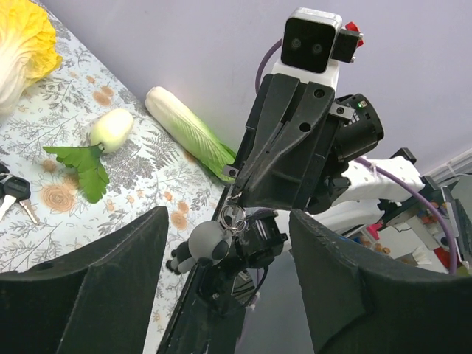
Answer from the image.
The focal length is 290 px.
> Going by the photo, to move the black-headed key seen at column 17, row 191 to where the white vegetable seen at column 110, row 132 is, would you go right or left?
Right
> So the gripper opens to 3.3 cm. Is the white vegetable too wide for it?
Yes
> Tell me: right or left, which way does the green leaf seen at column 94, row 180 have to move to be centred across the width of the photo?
Right
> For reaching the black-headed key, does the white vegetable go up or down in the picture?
Down
